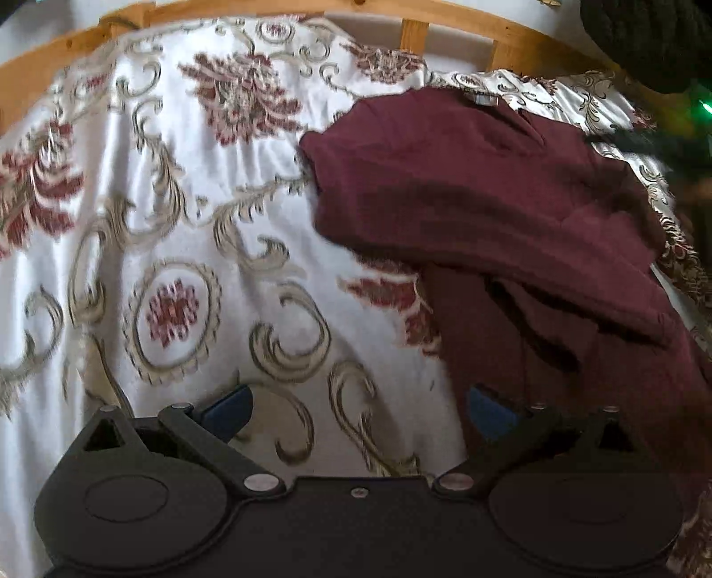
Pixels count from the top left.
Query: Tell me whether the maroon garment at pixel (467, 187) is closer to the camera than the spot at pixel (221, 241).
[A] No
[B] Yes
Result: A
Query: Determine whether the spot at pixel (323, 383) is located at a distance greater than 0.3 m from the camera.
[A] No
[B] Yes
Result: A
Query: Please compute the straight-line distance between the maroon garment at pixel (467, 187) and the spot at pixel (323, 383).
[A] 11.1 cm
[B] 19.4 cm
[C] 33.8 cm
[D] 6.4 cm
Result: B
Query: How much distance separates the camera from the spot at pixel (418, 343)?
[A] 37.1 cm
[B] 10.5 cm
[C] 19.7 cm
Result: C
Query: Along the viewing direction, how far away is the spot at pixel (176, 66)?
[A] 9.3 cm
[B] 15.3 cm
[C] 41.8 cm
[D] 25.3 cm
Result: D
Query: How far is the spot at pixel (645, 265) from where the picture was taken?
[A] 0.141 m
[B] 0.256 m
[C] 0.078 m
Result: B
